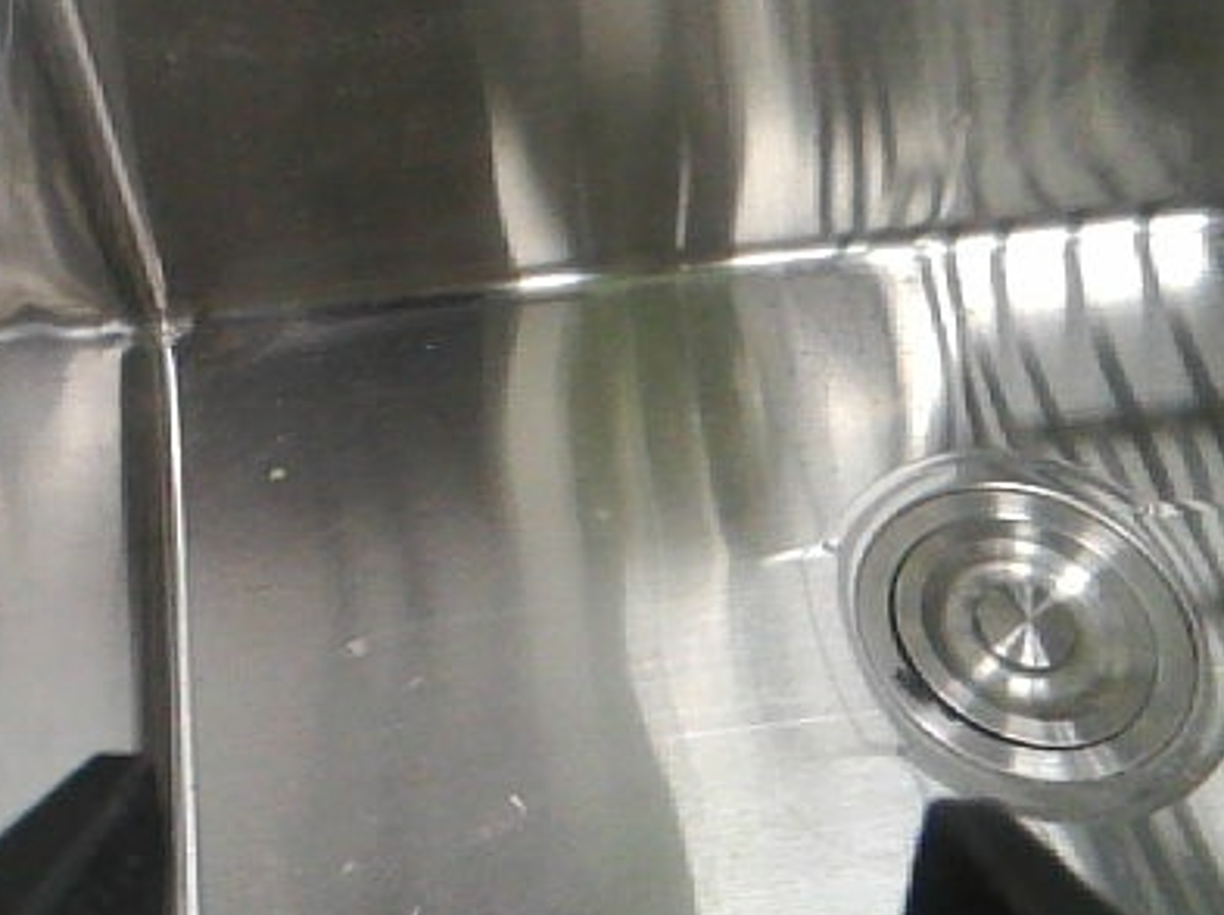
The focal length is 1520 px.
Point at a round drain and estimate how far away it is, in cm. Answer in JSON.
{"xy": [1023, 624], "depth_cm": 50.6}
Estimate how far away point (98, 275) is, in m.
0.475
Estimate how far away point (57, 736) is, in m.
0.334
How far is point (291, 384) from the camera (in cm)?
53.6
